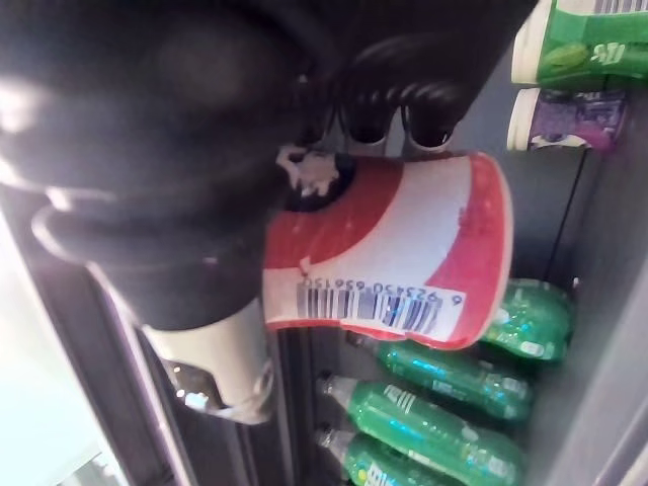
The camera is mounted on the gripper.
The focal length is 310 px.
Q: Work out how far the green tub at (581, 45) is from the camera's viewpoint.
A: It's 8.7 inches away.
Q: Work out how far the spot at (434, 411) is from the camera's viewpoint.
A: It's 12.7 inches away.
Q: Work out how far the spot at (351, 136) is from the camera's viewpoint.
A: It's 4.1 inches away.
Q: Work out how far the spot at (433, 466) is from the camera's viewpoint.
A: It's 12.2 inches away.
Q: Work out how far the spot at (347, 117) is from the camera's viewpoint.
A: It's 3.4 inches away.
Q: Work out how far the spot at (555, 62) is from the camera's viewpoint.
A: It's 9.4 inches away.
